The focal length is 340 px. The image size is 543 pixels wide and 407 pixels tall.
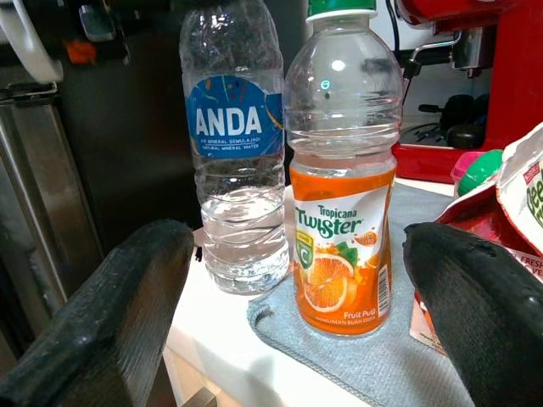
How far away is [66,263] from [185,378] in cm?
22.6

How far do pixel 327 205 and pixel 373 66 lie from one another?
0.07m

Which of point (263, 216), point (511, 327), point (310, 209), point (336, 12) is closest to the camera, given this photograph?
point (511, 327)

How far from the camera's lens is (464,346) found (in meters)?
0.08

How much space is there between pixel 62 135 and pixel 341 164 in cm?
32.8

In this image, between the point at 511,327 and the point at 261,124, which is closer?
the point at 511,327

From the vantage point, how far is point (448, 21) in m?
0.39

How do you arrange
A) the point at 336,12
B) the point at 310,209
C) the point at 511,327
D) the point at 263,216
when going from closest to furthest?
the point at 511,327 → the point at 336,12 → the point at 310,209 → the point at 263,216

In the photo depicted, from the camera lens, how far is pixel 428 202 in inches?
14.03

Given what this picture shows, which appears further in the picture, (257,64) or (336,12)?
(257,64)

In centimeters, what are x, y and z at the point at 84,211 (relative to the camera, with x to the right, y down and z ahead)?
(-21.4, 1.5, 39.3)

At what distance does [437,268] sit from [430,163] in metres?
0.37

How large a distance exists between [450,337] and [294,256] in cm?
12.4

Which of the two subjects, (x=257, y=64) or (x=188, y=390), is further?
(x=188, y=390)

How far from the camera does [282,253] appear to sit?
242 mm

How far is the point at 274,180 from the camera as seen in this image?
22.1 centimetres

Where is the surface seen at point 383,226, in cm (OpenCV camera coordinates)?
(5.8, 1.4, 17.6)

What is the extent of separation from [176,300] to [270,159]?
0.437 feet

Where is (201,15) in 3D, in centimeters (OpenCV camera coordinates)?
(-3.9, -10.2, 19.1)

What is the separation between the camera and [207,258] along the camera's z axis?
25.5cm

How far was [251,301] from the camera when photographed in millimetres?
243

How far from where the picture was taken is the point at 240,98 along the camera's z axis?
19.2 centimetres

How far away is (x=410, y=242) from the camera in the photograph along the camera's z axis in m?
0.10
